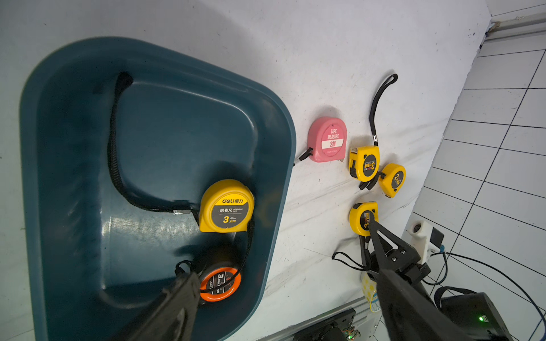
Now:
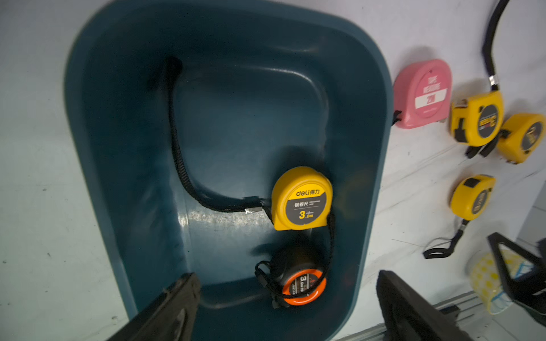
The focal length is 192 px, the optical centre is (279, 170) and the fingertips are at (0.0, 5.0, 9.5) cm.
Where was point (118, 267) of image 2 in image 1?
[36, 258]
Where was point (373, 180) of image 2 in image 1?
[281, 196]
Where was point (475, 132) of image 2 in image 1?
[361, 172]
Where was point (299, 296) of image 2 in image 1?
[215, 292]
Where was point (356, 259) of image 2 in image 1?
[265, 261]
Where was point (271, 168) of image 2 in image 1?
[203, 178]
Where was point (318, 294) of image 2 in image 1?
[233, 291]
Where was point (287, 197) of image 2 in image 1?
[214, 203]
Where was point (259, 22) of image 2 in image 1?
[202, 73]
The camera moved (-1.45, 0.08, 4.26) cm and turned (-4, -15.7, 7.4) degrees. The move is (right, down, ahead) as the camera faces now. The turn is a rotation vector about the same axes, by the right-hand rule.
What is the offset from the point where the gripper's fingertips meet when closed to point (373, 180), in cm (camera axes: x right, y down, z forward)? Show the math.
In image 1: (281, 196)
Lens distortion: small
Without the rotation = (281, 196) rotated by (4, 15.7, -7.4) degrees = (337, 179)
Disparity in x = 337 − 373 = -36 px
Pixels from centre = 337 − 279 = 58 px
Depth = (focal length × move right − pixels from centre × move ahead) ÷ disparity = (192 × (-1.45) − 58 × 4.26) ÷ (-36) = (-278.4 − 247.08) ÷ (-36) = -525.48 ÷ (-36) = 14.6 cm
Right of the camera = (x − centre x) × depth ÷ focal length = (373 − 279) × 14.6 ÷ 192 = 7.1 cm
Down from the camera = (y − centre y) × depth ÷ focal length = (180 − 170) × 14.6 ÷ 192 = 0.8 cm
Offset = (right, down, depth) − fingertips = (7.1, 0.8, 14.6) − (0.0, 5.0, 9.5) = (7.1, -4.2, 5.1) cm
Between the fingers? no
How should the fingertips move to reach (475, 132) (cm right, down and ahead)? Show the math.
In image 1: (361, 172)
Lens distortion: small
Without the rotation = (361, 172) rotated by (4, 15.7, -7.4) degrees = (432, 141)
Disparity in x = 432 − 475 = -43 px
Pixels from centre = 432 − 279 = 153 px
Depth = (focal length × move right − pixels from centre × move ahead) ÷ disparity = (192 × (-1.45) − 153 × 4.26) ÷ (-43) = (-278.4 − 651.78) ÷ (-43) = -930.18 ÷ (-43) = 21.6 cm
Right of the camera ≈ 22.2 cm
Down from the camera ≈ -4.0 cm
Offset = (right, down, depth) − fingertips = (22.2, -4.0, 21.6) − (0.0, 5.0, 9.5) = (22.2, -9.0, 12.1) cm
Between the fingers? no
